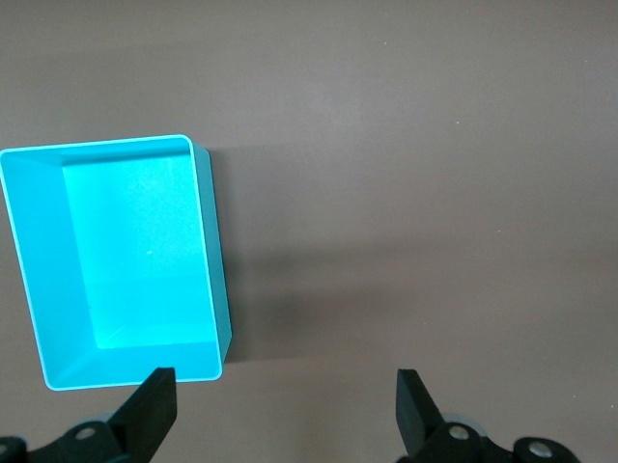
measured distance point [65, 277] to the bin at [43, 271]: 0.042 m.
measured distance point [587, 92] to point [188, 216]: 0.598 m.
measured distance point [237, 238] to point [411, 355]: 0.331 m.
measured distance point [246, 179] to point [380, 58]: 0.255 m.
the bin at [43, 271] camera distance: 0.497 m.
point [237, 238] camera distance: 0.564 m.
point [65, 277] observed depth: 0.537 m.
